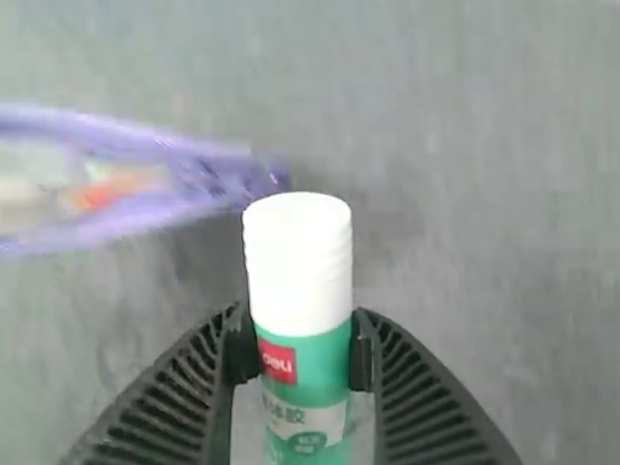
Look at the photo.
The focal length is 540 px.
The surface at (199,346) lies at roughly 0.11 metres from the camera.
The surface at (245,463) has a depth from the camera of 0.31 metres.
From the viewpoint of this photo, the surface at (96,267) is 0.37 metres away.
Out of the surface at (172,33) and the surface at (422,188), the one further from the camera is the surface at (172,33).
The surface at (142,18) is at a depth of 0.47 metres.
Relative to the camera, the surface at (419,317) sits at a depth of 0.35 metres.
